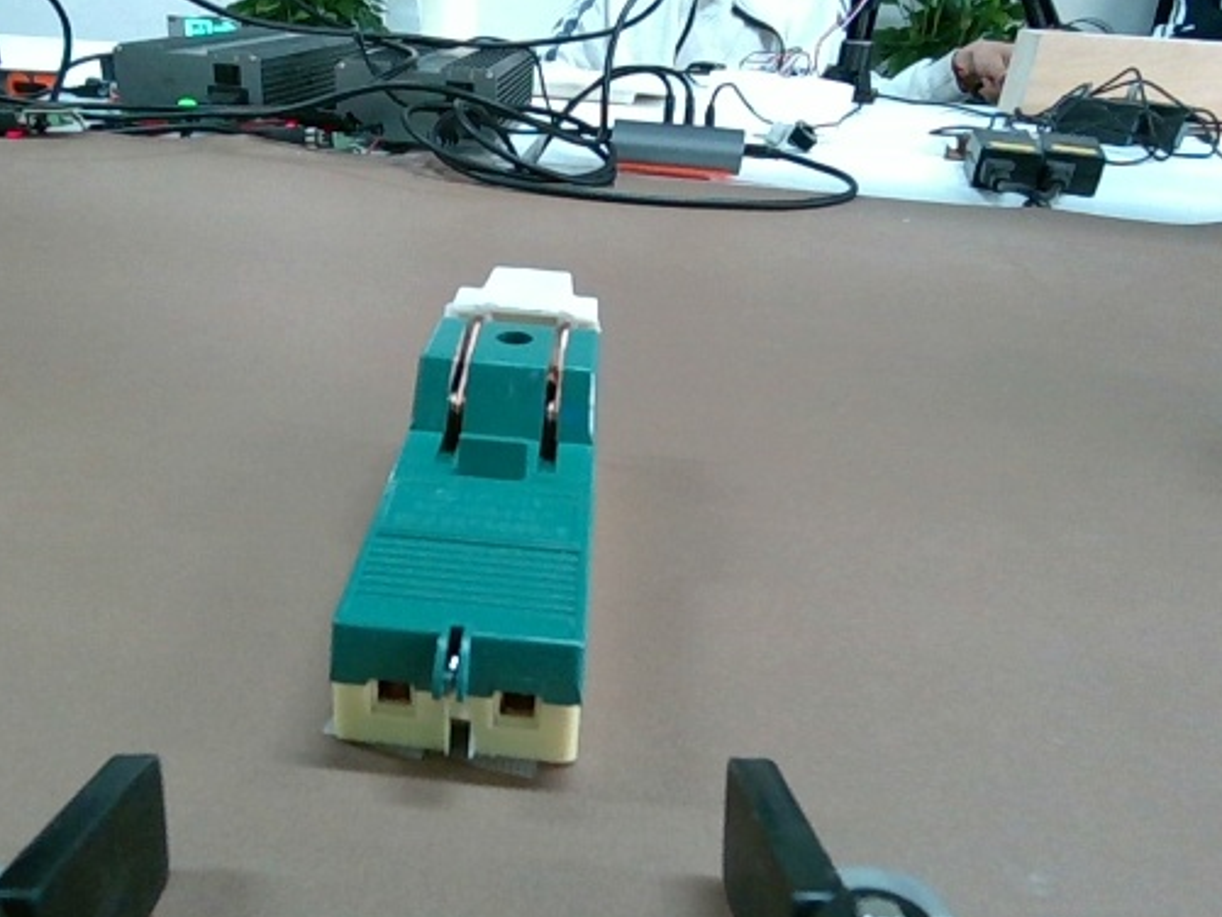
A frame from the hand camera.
- What width must the gripper clear to close on the switch?
- 4.3 centimetres, roughly.
- Tell me the distance between the camera and the switch.
- The camera is 18.4 centimetres from the switch.
